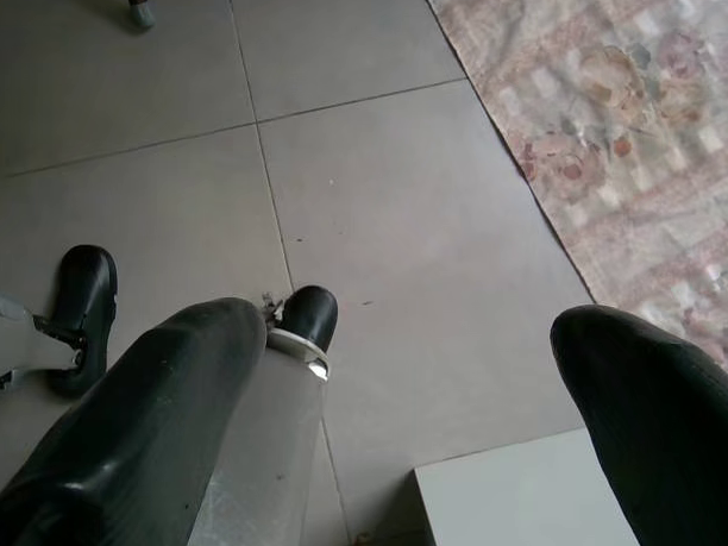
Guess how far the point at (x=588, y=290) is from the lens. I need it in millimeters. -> 658 mm.
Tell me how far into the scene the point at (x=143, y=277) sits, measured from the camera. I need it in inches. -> 25.4 in.
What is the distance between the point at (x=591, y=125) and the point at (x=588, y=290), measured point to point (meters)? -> 0.227 m.
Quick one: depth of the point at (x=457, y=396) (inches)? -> 25.8 in.
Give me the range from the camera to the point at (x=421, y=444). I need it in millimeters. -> 656 mm.
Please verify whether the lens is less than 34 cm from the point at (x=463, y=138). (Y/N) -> N.
